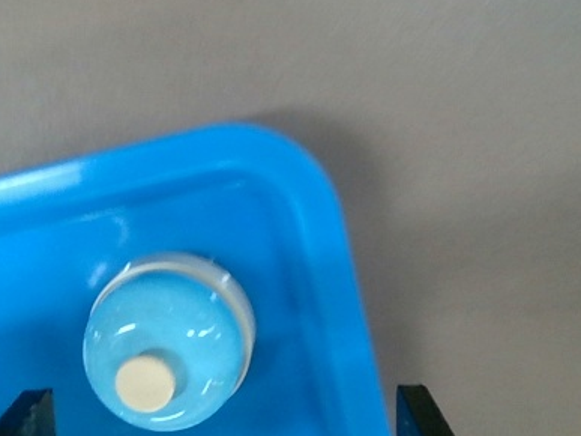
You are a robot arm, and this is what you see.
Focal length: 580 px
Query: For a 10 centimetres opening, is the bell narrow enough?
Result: yes
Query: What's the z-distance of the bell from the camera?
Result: Its depth is about 19.5 centimetres.
